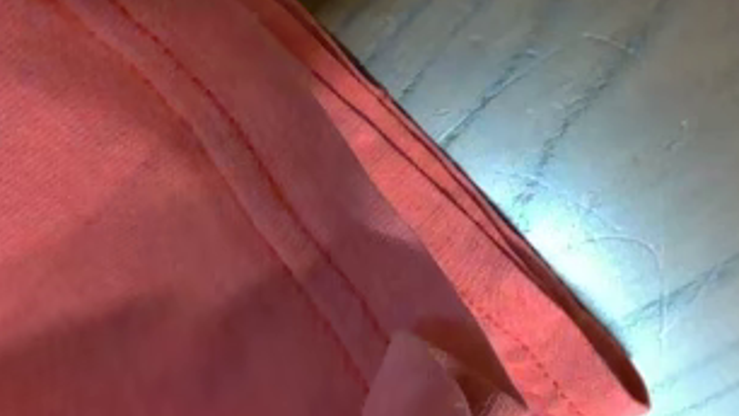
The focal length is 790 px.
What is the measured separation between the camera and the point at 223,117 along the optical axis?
0.137m

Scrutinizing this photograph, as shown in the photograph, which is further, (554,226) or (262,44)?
(554,226)

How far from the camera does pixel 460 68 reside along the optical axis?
0.150m

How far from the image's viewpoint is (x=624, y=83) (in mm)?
153

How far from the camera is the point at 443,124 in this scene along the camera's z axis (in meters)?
0.155

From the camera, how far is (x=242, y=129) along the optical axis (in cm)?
13.6

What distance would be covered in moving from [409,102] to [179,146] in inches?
1.72

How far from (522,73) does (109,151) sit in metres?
0.078

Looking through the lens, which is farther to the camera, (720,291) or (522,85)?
(720,291)

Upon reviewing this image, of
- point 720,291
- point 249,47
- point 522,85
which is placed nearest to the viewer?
point 249,47

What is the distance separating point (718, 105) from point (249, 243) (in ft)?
0.319

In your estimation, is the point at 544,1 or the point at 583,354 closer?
the point at 544,1

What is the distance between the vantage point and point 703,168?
6.41 inches

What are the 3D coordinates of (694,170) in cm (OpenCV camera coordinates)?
(6.9, -0.8, 16.3)

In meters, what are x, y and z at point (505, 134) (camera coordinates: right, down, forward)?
(0.027, -0.015, 0.156)

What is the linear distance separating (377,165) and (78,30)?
0.058 metres

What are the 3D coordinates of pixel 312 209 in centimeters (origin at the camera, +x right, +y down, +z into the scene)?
(-1.0, 0.0, 14.0)

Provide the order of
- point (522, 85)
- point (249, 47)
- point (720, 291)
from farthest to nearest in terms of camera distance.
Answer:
point (720, 291)
point (522, 85)
point (249, 47)

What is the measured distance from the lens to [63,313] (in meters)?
0.157

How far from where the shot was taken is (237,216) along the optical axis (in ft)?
0.483

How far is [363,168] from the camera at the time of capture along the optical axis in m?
0.138

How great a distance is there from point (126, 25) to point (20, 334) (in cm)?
6.9

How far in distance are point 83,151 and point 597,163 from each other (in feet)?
0.328
